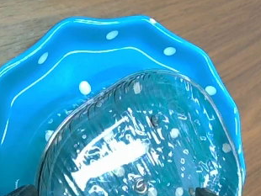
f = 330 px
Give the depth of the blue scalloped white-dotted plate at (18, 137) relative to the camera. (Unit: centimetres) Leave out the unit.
18.4
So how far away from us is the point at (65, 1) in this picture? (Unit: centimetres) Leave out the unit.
21.3
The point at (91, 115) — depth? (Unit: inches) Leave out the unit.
6.7
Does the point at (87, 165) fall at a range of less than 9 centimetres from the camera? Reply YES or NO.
NO
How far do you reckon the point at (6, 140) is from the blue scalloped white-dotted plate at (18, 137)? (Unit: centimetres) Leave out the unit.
0.7
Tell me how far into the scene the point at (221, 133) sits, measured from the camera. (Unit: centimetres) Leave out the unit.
20.5
